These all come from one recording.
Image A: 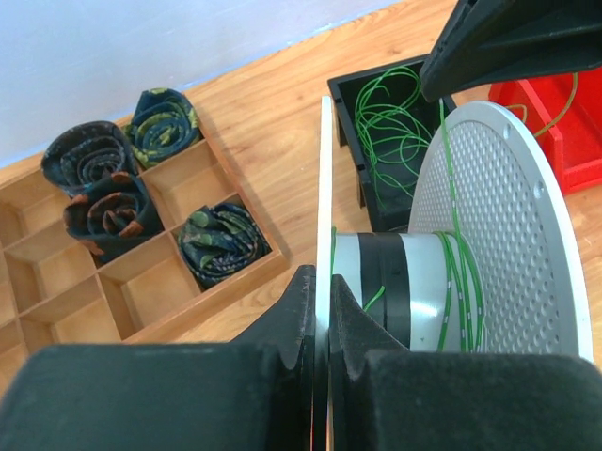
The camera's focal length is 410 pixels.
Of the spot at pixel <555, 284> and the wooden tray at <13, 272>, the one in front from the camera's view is the spot at pixel <555, 284>.
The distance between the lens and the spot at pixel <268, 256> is 0.40 m.
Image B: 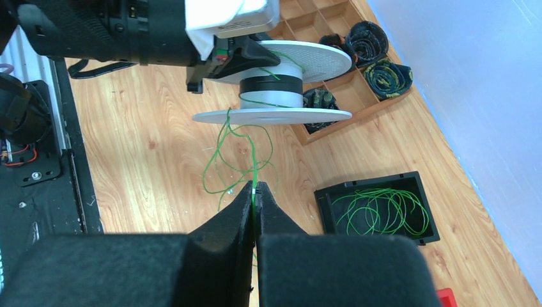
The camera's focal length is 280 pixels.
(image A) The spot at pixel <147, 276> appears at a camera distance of 0.46 m.
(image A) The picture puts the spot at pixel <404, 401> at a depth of 0.03 m.
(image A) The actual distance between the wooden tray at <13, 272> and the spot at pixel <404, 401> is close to 0.52 m.
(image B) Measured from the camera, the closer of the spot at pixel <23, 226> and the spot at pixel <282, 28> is the spot at pixel <23, 226>.
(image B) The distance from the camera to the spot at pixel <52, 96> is 0.53 m.
